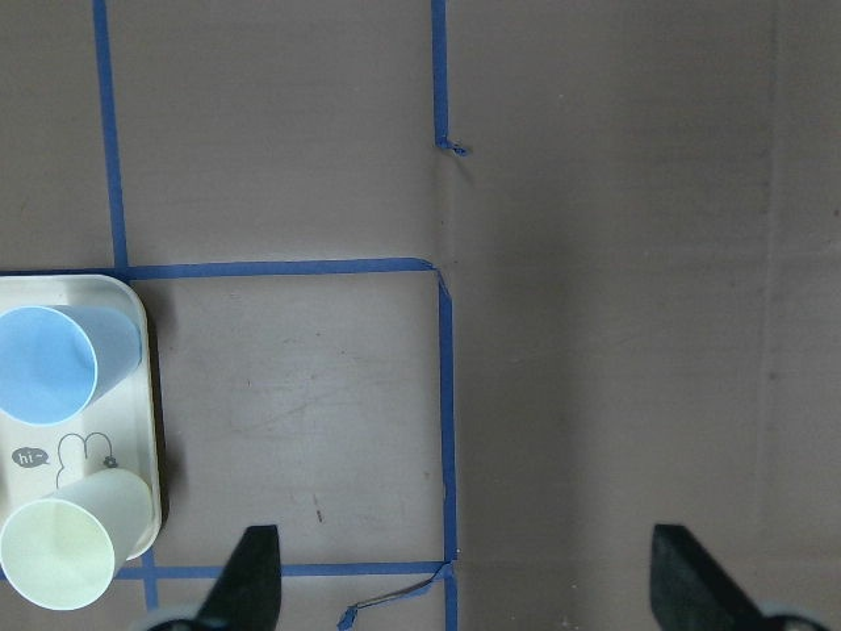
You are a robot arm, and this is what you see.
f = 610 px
Horizontal side of the light blue cup @ x=66, y=355 where the fingertips appear: right
To avoid the white cup @ x=66, y=544, the gripper should sidestep right.
The way the white cup @ x=66, y=544 must go, vertically in the frame, to land at the light blue cup @ x=66, y=355 is up.
